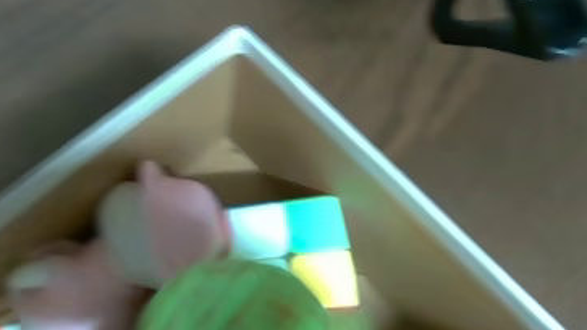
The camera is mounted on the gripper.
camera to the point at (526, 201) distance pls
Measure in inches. 12.6 in
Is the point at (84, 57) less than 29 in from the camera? yes
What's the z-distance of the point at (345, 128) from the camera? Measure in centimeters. 19.6 cm
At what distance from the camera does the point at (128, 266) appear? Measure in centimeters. 20.5 cm
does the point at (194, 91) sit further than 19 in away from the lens no
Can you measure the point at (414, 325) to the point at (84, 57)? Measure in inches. 9.3 in
